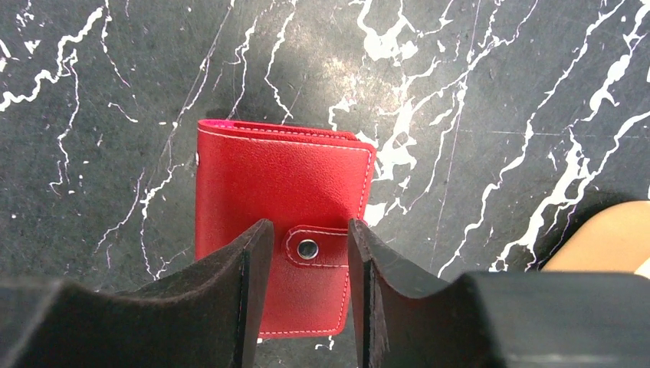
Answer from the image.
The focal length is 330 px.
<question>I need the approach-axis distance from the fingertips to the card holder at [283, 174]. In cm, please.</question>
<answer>1.2 cm</answer>
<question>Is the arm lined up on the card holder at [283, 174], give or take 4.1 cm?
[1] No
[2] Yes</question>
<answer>[2]</answer>
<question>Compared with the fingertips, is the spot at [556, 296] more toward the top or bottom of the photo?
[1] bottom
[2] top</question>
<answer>[1]</answer>
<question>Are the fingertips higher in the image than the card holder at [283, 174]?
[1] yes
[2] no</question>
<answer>[2]</answer>
